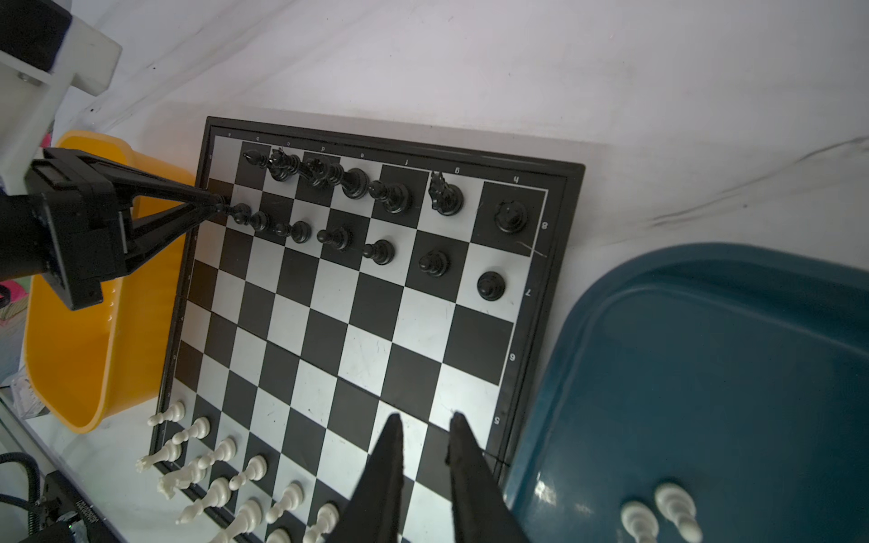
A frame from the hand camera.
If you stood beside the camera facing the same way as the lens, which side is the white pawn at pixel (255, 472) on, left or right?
Left

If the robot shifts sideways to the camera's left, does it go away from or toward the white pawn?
Toward

